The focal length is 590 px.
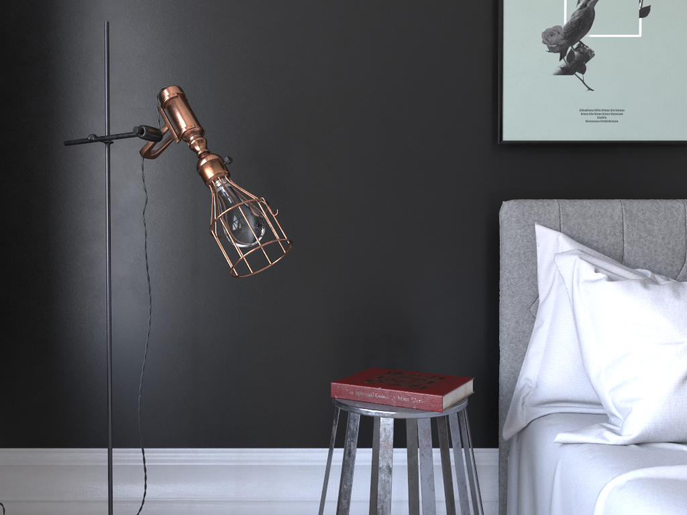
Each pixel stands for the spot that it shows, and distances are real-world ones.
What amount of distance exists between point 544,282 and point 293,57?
1.28 metres

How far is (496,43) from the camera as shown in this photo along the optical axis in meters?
2.33

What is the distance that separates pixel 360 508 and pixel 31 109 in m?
2.03

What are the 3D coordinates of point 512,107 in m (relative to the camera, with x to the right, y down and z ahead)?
(0.65, -0.62, 2.28)

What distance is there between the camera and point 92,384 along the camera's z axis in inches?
92.7

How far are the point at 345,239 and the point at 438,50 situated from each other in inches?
32.5

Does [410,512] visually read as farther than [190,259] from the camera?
No

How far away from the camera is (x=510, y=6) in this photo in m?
2.27

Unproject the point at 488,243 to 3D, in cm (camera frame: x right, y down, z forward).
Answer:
(57, -10, 234)

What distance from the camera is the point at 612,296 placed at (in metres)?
1.80

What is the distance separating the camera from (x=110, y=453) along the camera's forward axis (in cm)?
179

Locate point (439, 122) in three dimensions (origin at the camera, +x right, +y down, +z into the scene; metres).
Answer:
(0.37, -0.58, 2.33)

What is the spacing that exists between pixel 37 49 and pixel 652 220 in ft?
7.97

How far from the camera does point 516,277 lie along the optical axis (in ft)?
7.18

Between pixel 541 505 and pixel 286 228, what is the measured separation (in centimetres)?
132

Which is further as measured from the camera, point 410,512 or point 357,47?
point 357,47

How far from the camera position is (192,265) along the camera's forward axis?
2344mm

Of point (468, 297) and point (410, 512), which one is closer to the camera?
point (410, 512)

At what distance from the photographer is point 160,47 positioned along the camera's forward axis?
7.63ft

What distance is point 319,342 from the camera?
2.35 meters

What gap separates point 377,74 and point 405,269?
770mm
